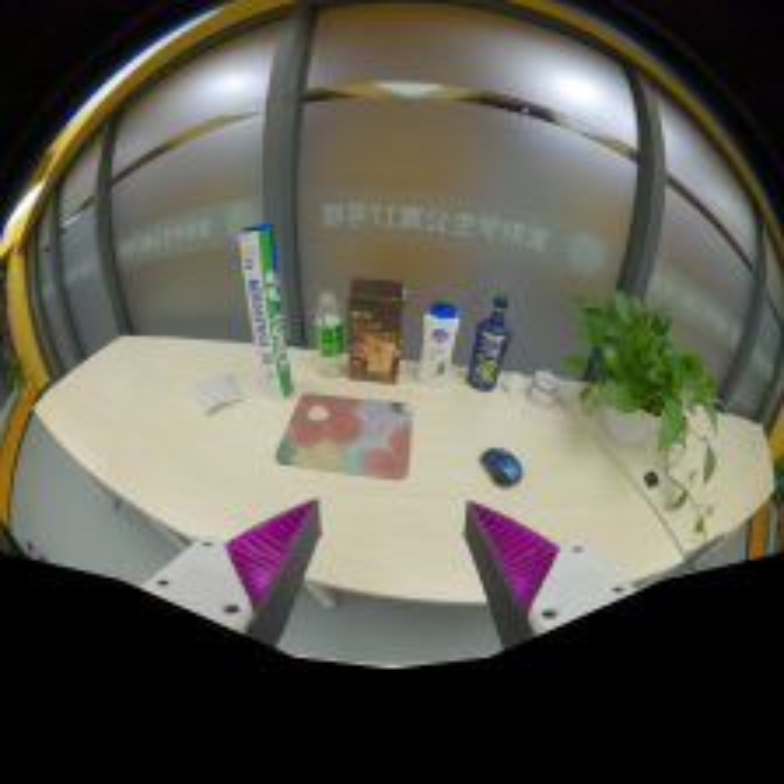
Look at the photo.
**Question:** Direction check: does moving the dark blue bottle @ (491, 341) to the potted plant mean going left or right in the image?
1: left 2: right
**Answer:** 2

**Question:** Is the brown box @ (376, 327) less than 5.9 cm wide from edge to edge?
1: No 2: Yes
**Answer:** 1

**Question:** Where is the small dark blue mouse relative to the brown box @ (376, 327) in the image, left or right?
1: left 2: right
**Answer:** 2

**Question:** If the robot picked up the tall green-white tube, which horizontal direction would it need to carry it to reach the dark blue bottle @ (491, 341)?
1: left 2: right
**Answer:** 2

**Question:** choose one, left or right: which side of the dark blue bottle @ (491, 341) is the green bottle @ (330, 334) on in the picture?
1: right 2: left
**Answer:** 2

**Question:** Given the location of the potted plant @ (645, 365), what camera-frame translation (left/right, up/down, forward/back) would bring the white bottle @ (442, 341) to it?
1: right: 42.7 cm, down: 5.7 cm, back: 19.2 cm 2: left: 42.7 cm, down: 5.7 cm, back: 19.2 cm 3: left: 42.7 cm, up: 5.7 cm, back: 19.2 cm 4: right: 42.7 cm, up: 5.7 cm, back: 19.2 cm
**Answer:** 1

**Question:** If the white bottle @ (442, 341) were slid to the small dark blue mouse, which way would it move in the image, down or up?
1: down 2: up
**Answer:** 1

